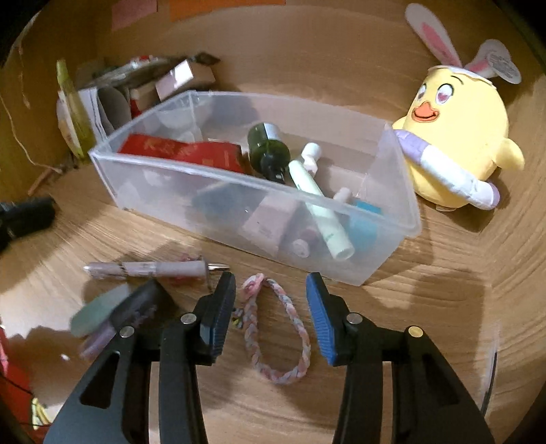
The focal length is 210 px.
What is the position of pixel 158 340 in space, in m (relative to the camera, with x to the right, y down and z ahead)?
(-0.043, 0.044, 0.066)

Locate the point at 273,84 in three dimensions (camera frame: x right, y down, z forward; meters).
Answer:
(0.007, -0.226, 0.280)

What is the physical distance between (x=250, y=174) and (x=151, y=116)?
0.137m

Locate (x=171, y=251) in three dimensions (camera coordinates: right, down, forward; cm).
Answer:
(-8.2, 2.1, 16.4)

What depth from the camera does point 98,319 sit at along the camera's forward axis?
0.107 m

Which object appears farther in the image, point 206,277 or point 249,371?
point 206,277

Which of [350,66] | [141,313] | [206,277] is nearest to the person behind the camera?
[141,313]

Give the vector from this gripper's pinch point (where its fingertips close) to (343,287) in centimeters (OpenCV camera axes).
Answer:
(5.4, 0.9, 1.6)

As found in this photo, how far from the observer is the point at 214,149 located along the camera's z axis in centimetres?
19.5

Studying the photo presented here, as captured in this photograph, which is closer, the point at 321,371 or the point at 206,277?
the point at 321,371

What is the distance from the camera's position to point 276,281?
0.491 feet

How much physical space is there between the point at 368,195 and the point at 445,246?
10.7cm

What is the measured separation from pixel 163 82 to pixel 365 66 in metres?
0.302

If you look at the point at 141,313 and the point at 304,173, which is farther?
the point at 304,173

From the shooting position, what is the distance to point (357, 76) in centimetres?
23.0

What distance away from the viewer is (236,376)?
0.105 metres

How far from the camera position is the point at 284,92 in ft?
0.936

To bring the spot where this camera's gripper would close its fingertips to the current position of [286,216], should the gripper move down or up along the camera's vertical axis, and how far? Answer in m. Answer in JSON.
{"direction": "up", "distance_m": 0.042}

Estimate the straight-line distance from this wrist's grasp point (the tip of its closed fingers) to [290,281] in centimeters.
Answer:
2.5

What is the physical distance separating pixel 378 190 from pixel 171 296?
0.193m

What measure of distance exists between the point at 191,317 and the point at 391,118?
35.3 centimetres

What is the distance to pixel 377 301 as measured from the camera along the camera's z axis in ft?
0.449

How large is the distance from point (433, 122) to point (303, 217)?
0.179 m

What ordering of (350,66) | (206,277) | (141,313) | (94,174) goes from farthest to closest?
(94,174)
(350,66)
(206,277)
(141,313)

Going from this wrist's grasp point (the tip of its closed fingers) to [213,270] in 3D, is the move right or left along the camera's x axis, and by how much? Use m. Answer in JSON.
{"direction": "left", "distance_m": 0.042}

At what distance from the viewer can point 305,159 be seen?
0.215 metres

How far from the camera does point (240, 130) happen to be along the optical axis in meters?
0.253
